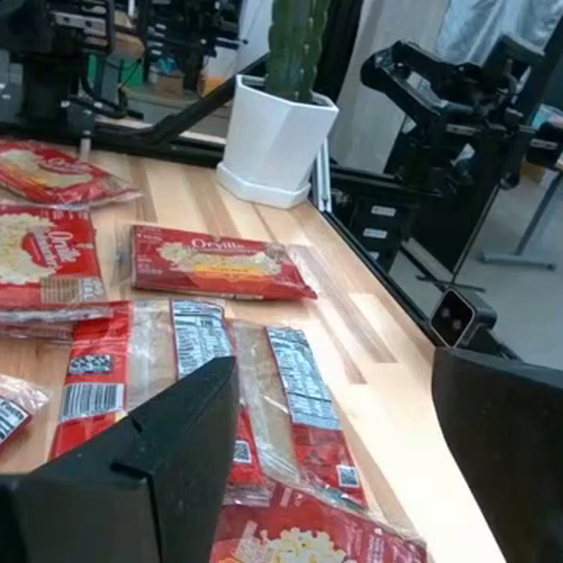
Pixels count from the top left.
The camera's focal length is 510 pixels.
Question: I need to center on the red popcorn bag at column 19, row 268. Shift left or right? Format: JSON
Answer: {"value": "left"}

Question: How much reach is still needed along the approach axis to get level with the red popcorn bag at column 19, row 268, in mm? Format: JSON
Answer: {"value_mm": 239}

